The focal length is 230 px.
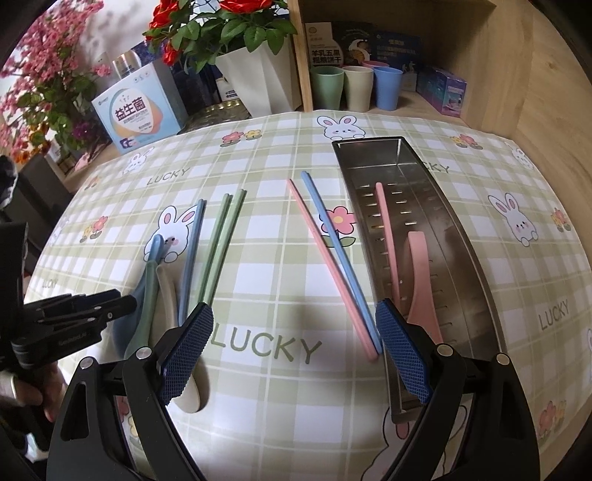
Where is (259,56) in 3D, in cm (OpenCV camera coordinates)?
(-5.9, -34.5, 30.9)

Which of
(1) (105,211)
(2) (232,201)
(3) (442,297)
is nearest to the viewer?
(3) (442,297)

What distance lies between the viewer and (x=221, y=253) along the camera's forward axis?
0.760ft

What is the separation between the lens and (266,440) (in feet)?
0.413

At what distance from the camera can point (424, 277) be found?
164 millimetres

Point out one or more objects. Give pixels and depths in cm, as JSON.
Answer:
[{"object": "pink chopstick", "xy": [387, 226], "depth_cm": 21.5}, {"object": "pink spoon", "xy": [422, 281], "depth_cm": 16.2}, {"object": "checked tablecloth", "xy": [278, 278], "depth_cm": 20.7}]

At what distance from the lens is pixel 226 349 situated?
0.173 meters

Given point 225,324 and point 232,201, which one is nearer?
point 225,324

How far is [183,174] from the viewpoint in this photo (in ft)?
1.109

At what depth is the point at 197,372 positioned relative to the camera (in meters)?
0.163

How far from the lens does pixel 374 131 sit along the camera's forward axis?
0.340 m

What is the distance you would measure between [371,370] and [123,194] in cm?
48.0

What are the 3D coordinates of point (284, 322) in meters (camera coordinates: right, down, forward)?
(-0.006, 0.063, 0.182)

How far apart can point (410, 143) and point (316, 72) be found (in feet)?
0.832

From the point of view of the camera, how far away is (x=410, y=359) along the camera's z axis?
0.070m

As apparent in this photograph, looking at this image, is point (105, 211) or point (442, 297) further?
point (105, 211)

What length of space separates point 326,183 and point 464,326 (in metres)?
0.220

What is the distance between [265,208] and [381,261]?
14.0cm
